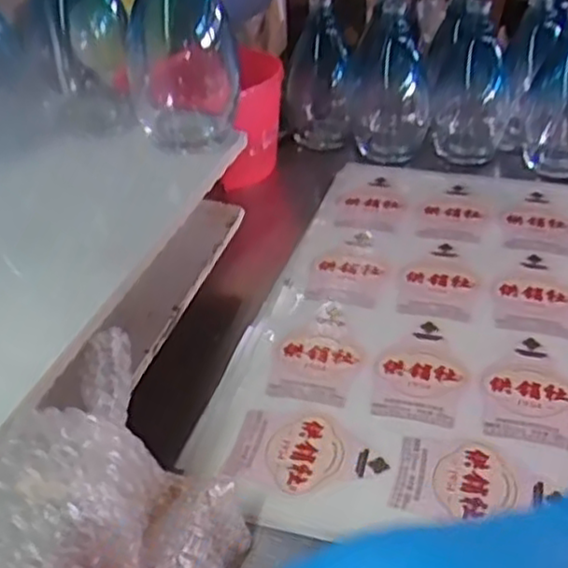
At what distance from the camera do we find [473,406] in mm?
459

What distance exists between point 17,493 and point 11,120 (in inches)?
13.22

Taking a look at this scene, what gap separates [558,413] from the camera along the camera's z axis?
0.453m

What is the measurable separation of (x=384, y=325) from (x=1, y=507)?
320mm

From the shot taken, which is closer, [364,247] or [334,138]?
[364,247]

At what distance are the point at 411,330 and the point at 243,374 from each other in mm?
125

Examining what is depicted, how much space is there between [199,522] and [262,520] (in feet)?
0.203

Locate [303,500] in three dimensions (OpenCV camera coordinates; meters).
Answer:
(0.011, 0.123, 0.410)

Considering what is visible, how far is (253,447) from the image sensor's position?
1.447 ft

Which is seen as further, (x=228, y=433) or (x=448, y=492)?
(x=228, y=433)

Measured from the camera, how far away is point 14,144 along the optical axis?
53.4cm

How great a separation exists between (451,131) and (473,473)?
0.426 metres

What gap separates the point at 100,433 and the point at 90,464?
0.022 meters

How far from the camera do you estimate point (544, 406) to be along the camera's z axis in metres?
0.459

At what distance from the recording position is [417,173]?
71.3 centimetres

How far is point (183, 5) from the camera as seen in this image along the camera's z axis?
0.471 m

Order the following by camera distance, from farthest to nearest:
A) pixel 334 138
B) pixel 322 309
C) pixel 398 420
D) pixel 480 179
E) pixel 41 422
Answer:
pixel 334 138
pixel 480 179
pixel 322 309
pixel 398 420
pixel 41 422

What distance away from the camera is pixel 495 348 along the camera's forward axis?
50.0 centimetres

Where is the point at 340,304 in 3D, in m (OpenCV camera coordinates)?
(0.043, 0.015, 0.550)

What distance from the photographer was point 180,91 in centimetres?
52.5

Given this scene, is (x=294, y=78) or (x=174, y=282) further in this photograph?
(x=294, y=78)

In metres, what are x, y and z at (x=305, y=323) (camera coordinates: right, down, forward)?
(0.016, 0.029, 0.530)

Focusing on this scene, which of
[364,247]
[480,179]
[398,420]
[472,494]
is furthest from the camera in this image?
[480,179]
